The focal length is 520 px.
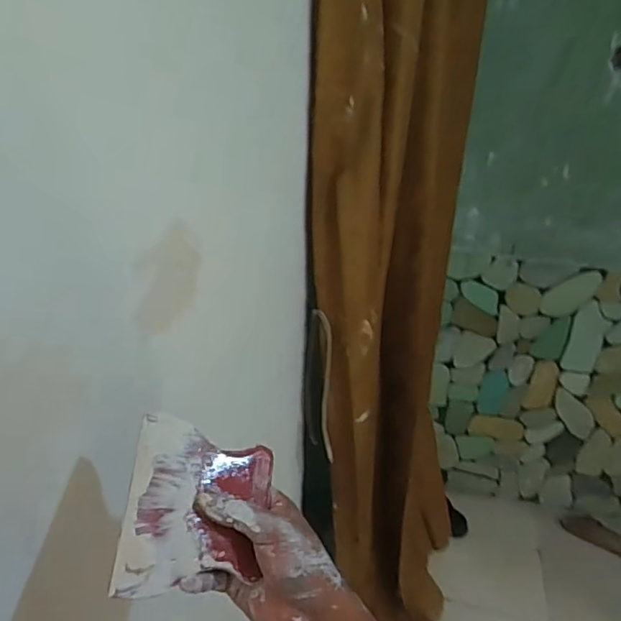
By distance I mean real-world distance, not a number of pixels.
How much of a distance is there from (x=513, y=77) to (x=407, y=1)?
784 mm

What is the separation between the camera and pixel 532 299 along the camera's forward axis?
1.589 m

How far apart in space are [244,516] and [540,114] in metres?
1.360

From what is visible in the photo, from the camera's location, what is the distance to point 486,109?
141.5 cm

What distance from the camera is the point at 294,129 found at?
2.284 feet

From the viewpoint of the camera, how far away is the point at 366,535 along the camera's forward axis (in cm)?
127.6

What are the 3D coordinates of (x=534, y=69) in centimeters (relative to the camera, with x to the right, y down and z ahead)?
(57.2, -61.7, 133.3)

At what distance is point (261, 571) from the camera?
1.218ft

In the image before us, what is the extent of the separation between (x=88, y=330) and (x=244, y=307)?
1.168 feet

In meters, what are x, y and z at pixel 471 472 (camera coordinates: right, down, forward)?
(0.624, 0.627, 2.017)

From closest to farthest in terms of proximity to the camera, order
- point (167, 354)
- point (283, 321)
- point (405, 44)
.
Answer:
1. point (167, 354)
2. point (405, 44)
3. point (283, 321)

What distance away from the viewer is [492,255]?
1.585 m

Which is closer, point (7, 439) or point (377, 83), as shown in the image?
point (7, 439)

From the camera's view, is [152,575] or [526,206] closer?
[152,575]

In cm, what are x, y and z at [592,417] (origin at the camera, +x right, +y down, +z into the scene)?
(97.0, 36.7, 179.2)

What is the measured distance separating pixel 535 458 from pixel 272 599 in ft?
6.043

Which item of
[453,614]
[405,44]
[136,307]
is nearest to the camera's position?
[136,307]

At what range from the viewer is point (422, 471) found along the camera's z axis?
1.707 meters

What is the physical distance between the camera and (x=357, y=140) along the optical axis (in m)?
0.747

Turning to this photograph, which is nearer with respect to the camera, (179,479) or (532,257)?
(179,479)

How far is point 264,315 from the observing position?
823 millimetres

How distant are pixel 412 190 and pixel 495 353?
1.027 metres

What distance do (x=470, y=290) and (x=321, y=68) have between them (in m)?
1.155
